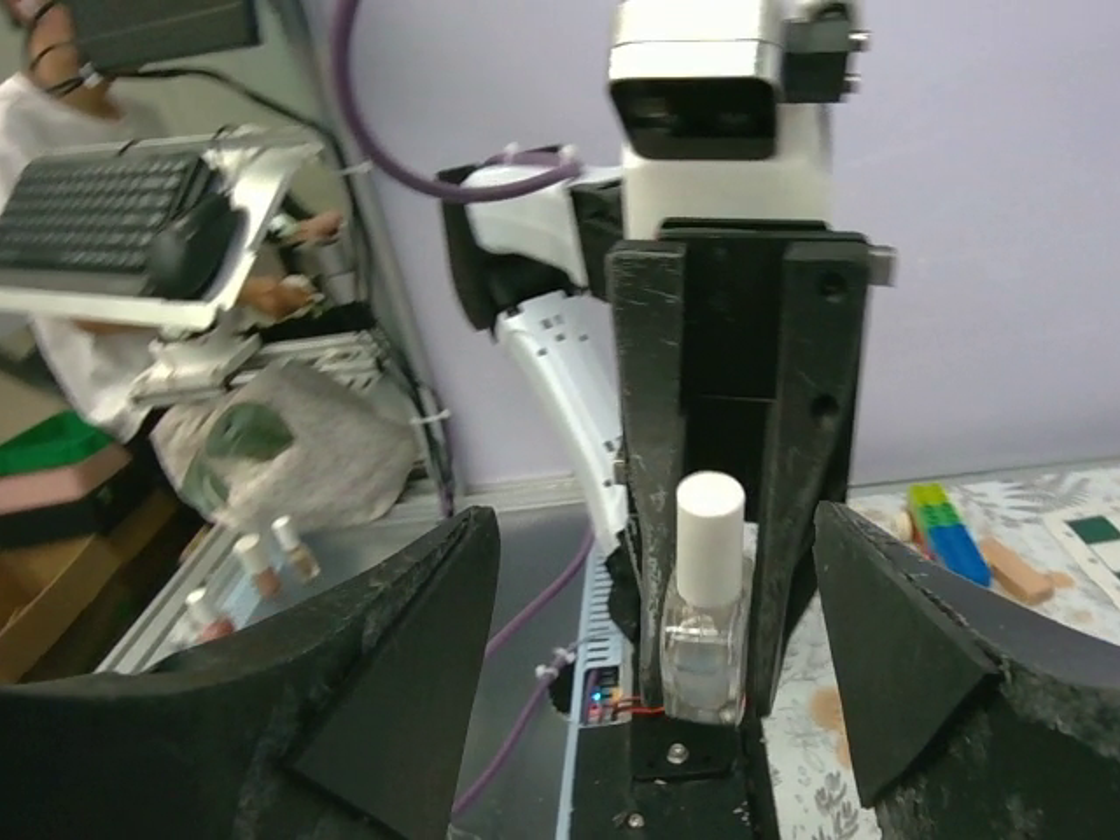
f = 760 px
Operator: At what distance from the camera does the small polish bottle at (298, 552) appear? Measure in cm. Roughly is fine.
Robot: Roughly 76 cm
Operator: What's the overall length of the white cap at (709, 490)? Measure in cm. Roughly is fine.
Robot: Roughly 3 cm
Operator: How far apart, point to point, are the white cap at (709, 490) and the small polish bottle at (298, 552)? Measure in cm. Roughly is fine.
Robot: Roughly 70 cm
